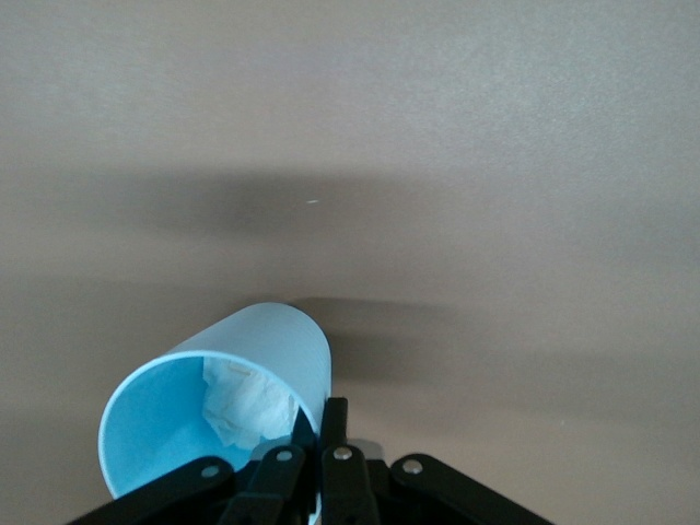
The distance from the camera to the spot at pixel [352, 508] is 3 inches.
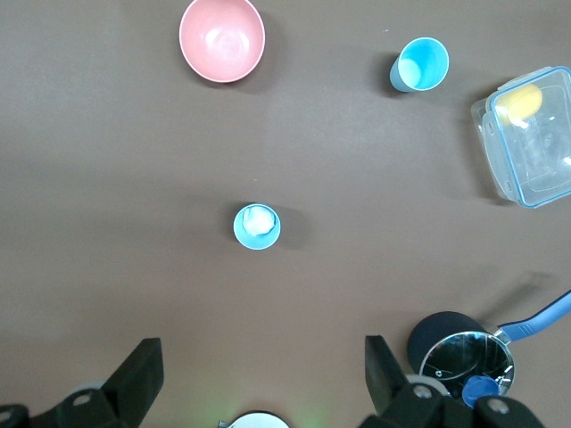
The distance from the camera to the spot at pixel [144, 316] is 27 inches.
